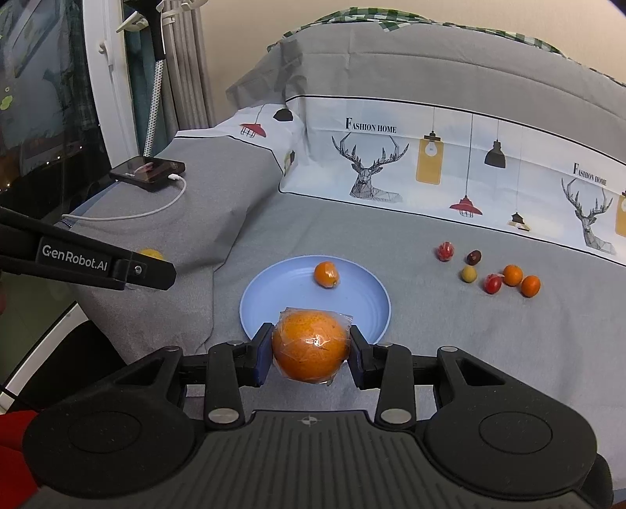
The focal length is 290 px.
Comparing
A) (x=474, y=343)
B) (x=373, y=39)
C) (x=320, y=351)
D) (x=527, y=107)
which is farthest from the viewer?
(x=373, y=39)

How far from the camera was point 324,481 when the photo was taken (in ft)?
0.129

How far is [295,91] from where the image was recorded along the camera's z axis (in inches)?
27.47

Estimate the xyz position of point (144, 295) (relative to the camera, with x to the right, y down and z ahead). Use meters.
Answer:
(-0.214, 0.042, 0.329)

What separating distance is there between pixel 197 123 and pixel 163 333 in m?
0.950

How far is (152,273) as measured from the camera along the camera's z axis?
0.164 metres

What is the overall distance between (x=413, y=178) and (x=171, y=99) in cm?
82.4

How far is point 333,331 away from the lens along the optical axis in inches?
4.91

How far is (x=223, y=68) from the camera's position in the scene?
0.926m

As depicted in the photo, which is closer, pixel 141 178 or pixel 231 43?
pixel 141 178

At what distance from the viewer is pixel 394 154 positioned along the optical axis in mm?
672

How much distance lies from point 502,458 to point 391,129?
0.735 m

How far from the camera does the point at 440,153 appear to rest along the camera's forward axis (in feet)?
2.063

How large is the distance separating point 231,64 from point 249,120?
52.3cm

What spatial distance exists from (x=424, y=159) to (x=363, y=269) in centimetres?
39.2

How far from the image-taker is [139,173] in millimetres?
407

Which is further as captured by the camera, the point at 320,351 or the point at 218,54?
the point at 218,54

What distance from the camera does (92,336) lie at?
312 millimetres

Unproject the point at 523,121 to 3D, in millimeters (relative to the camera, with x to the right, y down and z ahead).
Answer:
(513, -342, 510)

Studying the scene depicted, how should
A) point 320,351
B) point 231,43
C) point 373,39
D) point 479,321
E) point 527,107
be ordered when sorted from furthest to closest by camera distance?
1. point 231,43
2. point 373,39
3. point 527,107
4. point 479,321
5. point 320,351

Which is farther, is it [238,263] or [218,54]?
[218,54]

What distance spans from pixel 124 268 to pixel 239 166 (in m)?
0.440

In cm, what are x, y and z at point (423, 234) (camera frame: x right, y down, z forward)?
(21.6, -5.4, 54.0)
